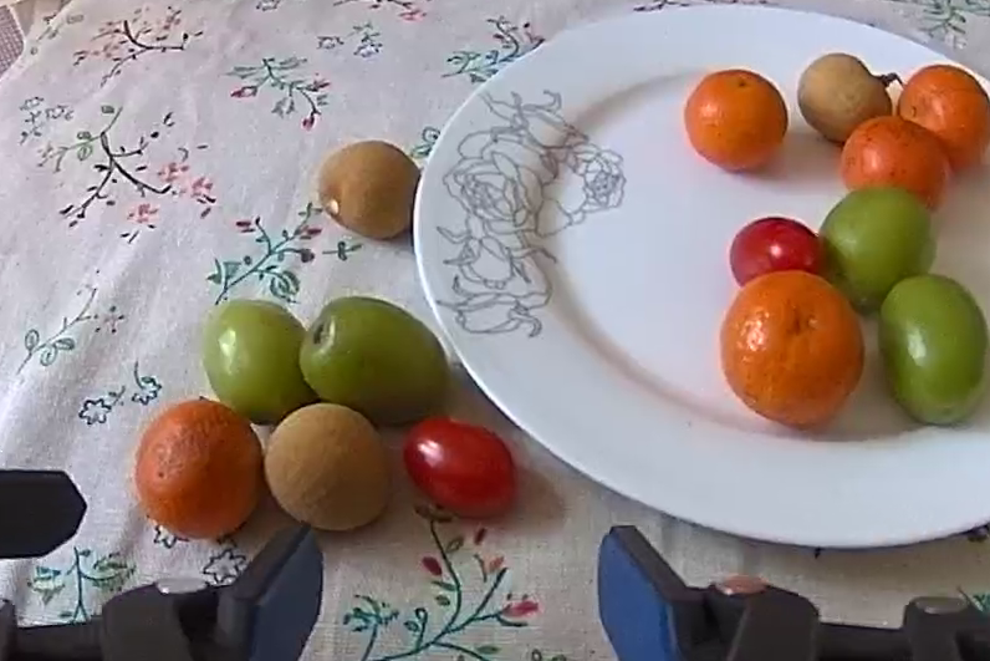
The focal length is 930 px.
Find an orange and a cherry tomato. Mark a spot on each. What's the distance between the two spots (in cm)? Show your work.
Orange: at (791, 340), depth ≈ 19.0 cm
Cherry tomato: at (459, 464), depth ≈ 19.9 cm
Offset in the image plane ≈ 7.6 cm
Depth offset = 19.9 − 19.0 = 0.9 cm
Straight-line distance = √(offset in the image plane² + depth offset²) = √(7.6² + 0.9²) = 7.7 cm
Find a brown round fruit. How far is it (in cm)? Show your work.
Position in the image: (328, 458)
Edge pixels: (327, 403), (327, 530)
Size in pixels = 530 − 403 = 127 px
Actual size ≈ 2.8 cm
Distance from the camera = focal length × actual size / size in pixels = 930 × 2.8 / 127 = 20.5 cm
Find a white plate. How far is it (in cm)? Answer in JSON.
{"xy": [570, 217], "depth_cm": 25.8}
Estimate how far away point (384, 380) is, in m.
0.208
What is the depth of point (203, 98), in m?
0.326
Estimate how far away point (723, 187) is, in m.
0.260
